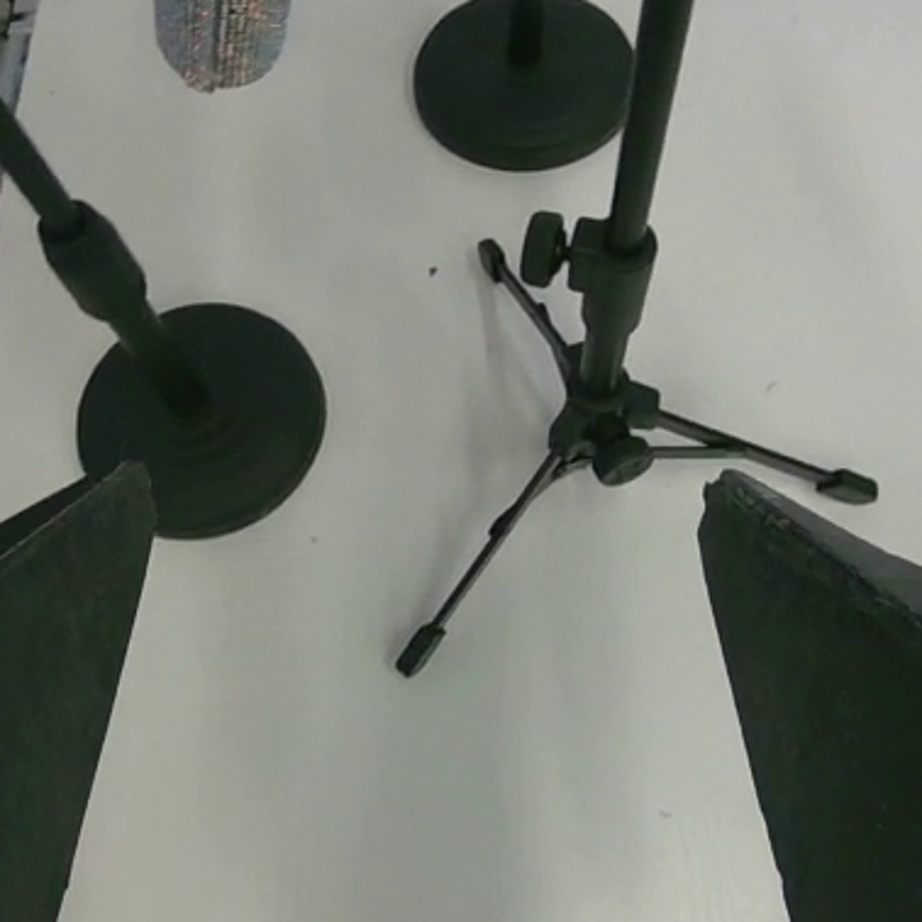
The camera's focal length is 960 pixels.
(1) One statement says the round-base stand at (223, 467) is right of the image centre; another says it is left. Which should be accepted, the first or the second?
Solution: The second.
(2) Would someone who claims the round-base stand at (223, 467) lies right of the image centre be mistaken?
Solution: Yes.
